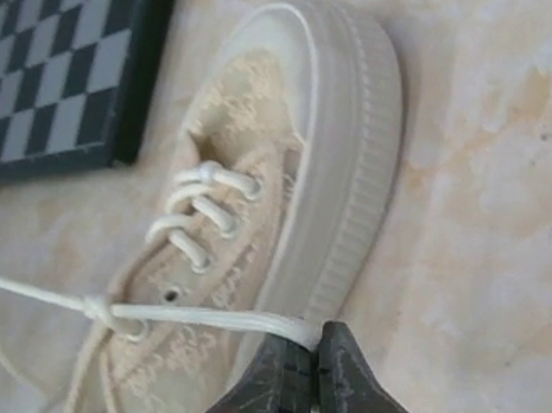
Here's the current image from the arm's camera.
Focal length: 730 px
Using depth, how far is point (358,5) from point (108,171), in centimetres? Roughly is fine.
20 centimetres
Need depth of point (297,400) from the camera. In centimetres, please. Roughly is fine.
10 centimetres
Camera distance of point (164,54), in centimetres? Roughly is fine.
45 centimetres
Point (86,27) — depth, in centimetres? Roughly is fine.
49 centimetres
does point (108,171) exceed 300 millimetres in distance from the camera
yes
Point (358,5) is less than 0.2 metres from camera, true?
no
